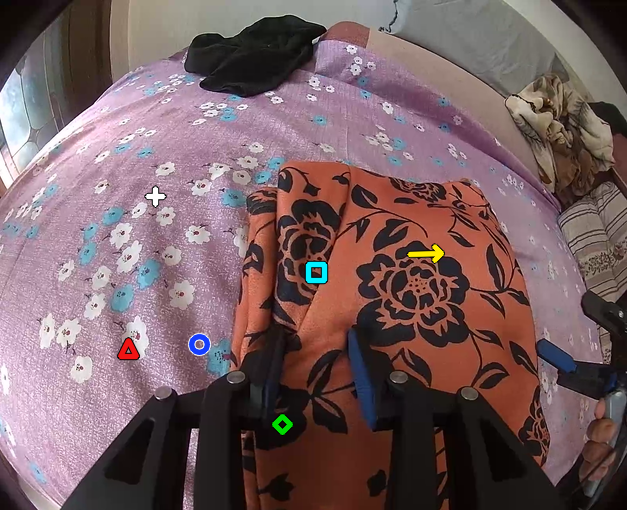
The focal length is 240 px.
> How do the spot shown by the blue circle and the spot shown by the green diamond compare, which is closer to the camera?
spot shown by the green diamond
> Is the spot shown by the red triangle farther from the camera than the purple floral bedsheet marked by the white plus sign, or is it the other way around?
purple floral bedsheet marked by the white plus sign
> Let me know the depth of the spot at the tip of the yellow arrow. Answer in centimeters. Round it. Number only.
15
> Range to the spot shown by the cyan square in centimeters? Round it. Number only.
13
